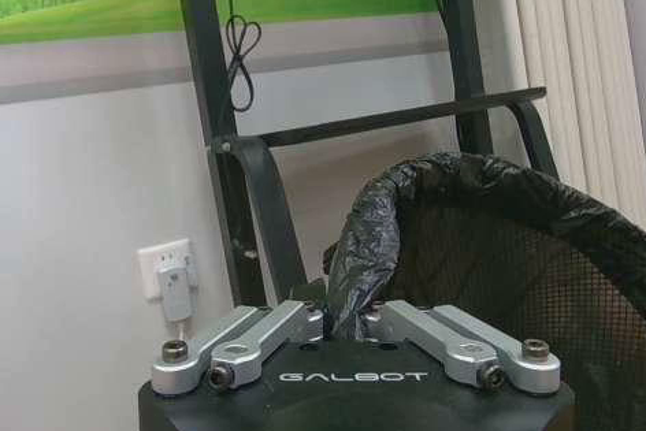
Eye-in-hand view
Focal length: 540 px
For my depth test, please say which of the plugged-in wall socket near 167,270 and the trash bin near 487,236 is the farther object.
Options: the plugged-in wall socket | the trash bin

the plugged-in wall socket

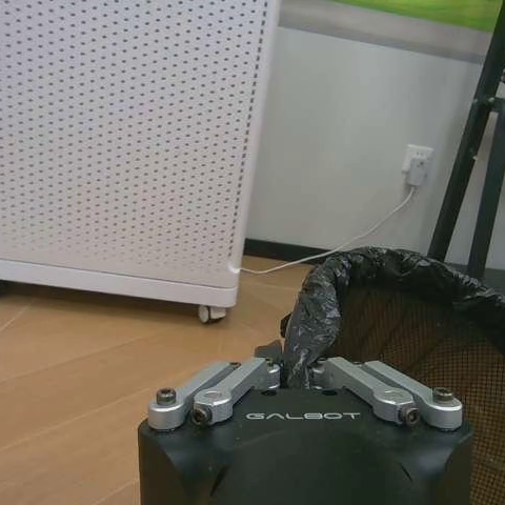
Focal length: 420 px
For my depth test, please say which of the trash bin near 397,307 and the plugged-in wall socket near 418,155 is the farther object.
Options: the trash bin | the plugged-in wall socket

the plugged-in wall socket

